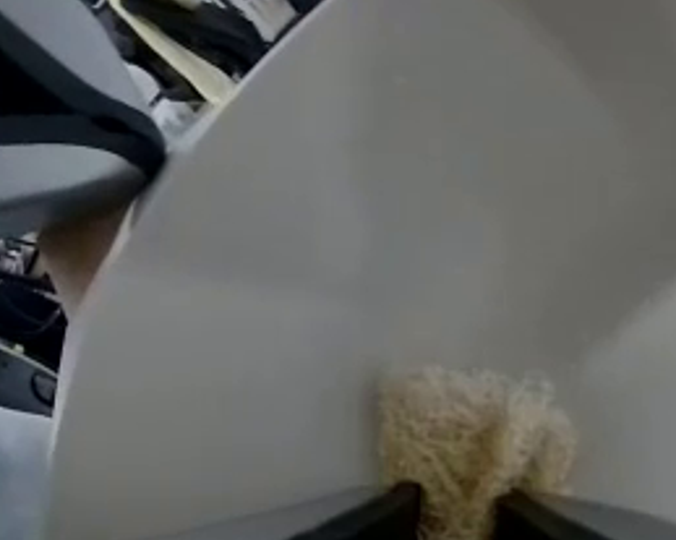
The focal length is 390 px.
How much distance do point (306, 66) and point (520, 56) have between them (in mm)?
61

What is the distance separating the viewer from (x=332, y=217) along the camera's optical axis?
117 mm

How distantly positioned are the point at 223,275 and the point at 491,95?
93 millimetres

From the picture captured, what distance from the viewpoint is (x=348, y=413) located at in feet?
0.430

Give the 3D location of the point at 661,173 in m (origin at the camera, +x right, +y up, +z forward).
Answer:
(0.099, 0.033, 0.096)

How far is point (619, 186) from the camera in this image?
0.333 feet

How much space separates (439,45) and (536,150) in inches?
1.64

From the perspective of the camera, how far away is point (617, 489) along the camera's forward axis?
0.085 m

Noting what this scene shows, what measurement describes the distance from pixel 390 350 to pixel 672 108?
0.119m

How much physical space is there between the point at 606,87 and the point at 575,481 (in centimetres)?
12.6

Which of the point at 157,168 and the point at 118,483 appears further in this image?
the point at 157,168

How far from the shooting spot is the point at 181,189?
0.111 m

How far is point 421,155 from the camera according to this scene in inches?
4.41

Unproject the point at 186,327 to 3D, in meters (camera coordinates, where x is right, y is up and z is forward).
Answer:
(-0.043, -0.016, 0.112)

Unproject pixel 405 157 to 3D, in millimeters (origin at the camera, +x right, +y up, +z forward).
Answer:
(19, 33, 112)

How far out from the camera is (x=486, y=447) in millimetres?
107

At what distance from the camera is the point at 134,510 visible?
0.110m

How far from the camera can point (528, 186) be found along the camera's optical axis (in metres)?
0.109

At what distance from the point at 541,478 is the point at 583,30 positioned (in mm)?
138
